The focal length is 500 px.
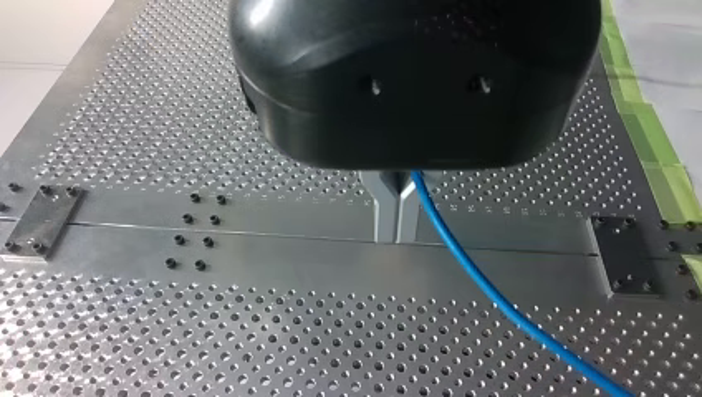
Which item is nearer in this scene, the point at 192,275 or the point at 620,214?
the point at 192,275

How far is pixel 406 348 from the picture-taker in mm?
466

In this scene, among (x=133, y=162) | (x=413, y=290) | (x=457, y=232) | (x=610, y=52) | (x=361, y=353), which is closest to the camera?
(x=361, y=353)

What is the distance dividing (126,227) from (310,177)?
210mm

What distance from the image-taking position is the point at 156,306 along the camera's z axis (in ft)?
1.608

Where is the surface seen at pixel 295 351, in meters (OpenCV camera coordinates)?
(-0.056, 0.126, 0.462)

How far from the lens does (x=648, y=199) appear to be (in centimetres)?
58.7

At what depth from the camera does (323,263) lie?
524 mm

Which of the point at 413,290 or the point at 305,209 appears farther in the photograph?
the point at 305,209

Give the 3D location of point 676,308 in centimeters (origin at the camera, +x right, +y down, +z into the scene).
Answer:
(31.4, 9.3, 49.6)

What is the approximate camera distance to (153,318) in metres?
0.482

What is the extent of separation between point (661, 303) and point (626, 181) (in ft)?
0.549

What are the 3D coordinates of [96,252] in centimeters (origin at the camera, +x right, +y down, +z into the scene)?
(-27.3, 4.0, 53.0)

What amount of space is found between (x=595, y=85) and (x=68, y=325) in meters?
0.722

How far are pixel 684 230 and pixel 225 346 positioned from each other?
1.649ft

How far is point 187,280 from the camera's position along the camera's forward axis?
1.670 ft

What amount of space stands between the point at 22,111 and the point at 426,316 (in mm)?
648

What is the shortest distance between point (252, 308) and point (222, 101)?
32.9 centimetres

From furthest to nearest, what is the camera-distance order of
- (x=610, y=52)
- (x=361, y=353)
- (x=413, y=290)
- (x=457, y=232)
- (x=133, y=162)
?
(x=610, y=52), (x=133, y=162), (x=457, y=232), (x=413, y=290), (x=361, y=353)

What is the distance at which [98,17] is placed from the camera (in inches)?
35.20

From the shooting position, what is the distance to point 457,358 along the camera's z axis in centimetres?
46.1

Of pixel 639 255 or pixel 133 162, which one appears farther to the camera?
pixel 133 162

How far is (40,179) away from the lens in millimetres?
595
